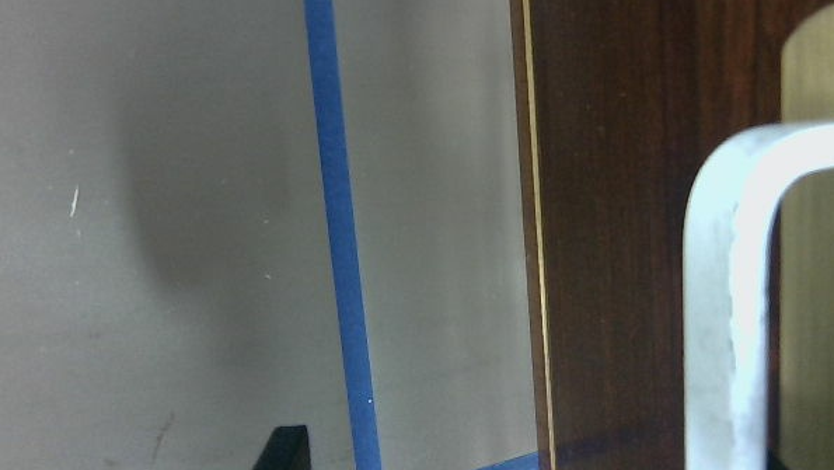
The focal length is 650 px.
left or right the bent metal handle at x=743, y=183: Right.
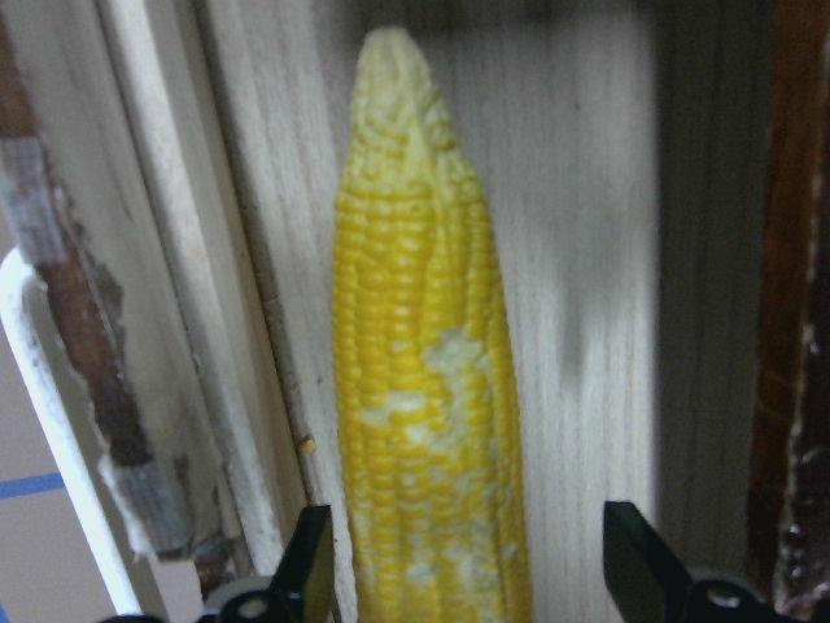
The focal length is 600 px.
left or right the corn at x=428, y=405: Left.
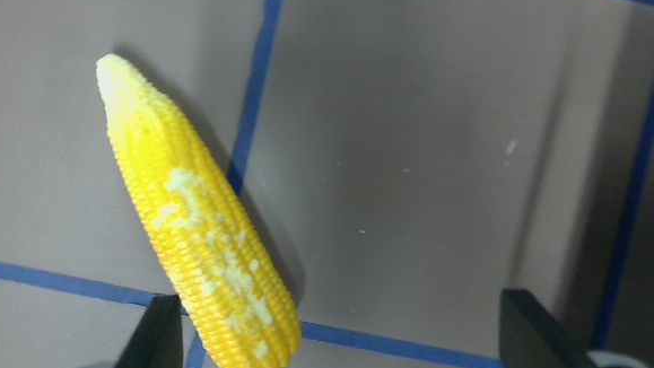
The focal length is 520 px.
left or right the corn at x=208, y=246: Left.
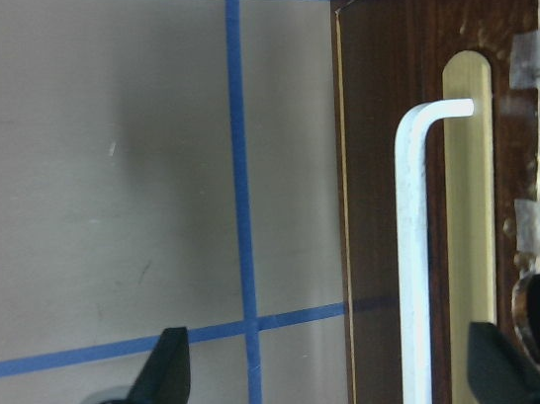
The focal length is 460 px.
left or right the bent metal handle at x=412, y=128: Right.
